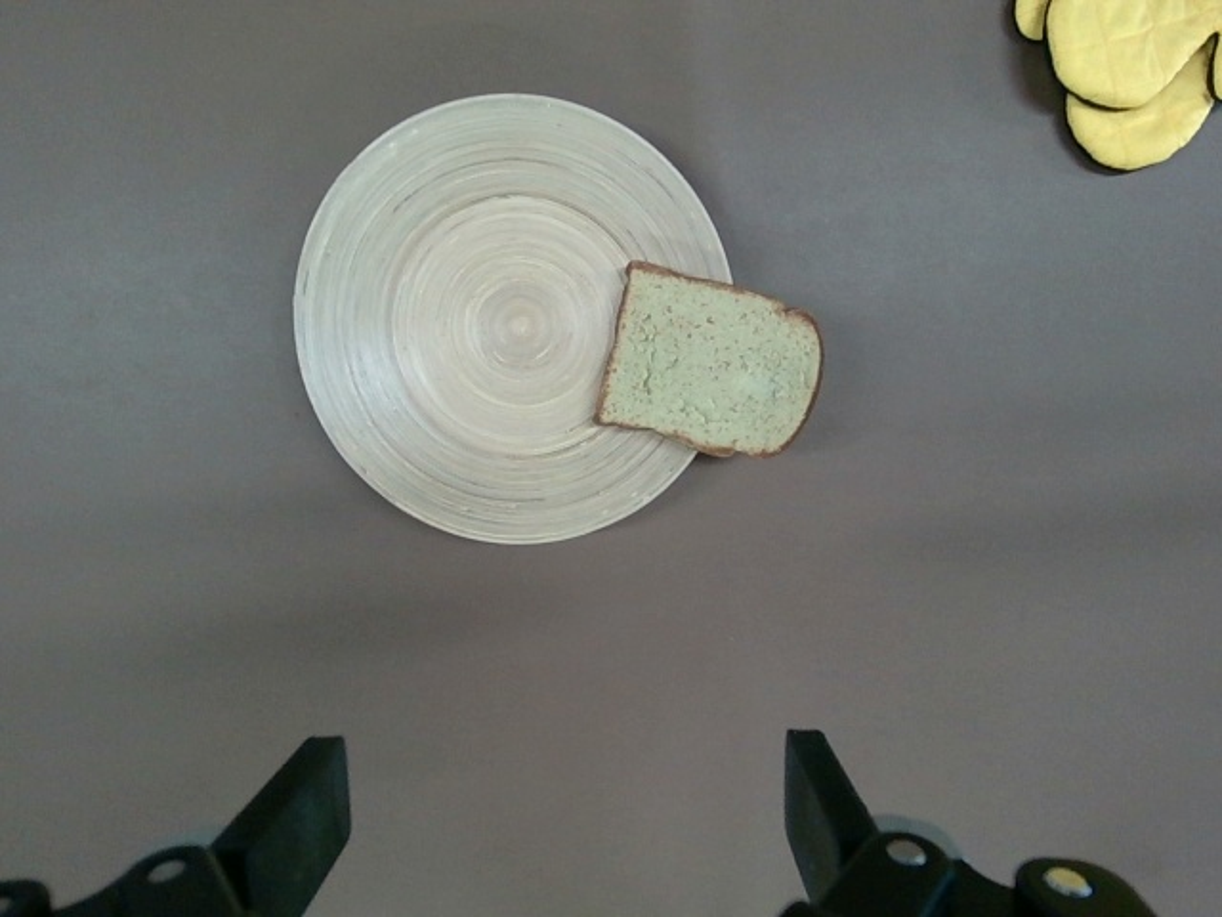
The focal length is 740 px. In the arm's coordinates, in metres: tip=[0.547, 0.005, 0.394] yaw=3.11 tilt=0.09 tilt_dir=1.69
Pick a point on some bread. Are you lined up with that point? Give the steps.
Bread: pixel (715, 367)
Spot straight below the gripper: (595, 460)
Gap right in the picture: about 0.082 m
Gap up in the picture: about 0.067 m
Picture right, in the arm's axes = (cos(yaw), sin(yaw)) = (cos(3.11), sin(3.11)) = (-1.000, 0.032)
Picture up, in the arm's axes = (-sin(yaw), cos(yaw)) = (-0.032, -1.000)
Move = gap right * picture right + gap up * picture up = 0.082 * (-1.000, 0.032) + 0.067 * (-0.032, -1.000) = (-0.084, -0.064) m
New position = tip + move = (0.547, 0.005) + (-0.084, -0.064) = (0.463, -0.059) m
Distance to move = sqrt((-0.084)^2 + (-0.064)^2) = 0.106 m
Lined up (within 0.02 m)? 0.106 >= 0.02, so no
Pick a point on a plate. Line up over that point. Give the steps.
Plate: pixel (472, 243)
Spot straight below the gripper: (595, 460)
Gap right in the picture: about -0.084 m
Gap up in the picture: about 0.156 m
Picture right, in the arm's axes = (cos(yaw), sin(yaw)) = (cos(3.11), sin(3.11)) = (-1.000, 0.032)
Picture up, in the arm's axes = (-sin(yaw), cos(yaw)) = (-0.032, -1.000)
Move = gap right * picture right + gap up * picture up = -0.084 * (-1.000, 0.032) + 0.156 * (-0.032, -1.000) = (0.079, -0.159) m
New position = tip + move = (0.547, 0.005) + (0.079, -0.159) = (0.626, -0.154) m
Distance to move = sqrt(0.079^2 + (-0.159)^2) = 0.178 m
Lined up before the move (within 0.02 m)? 0.178 >= 0.02, so no
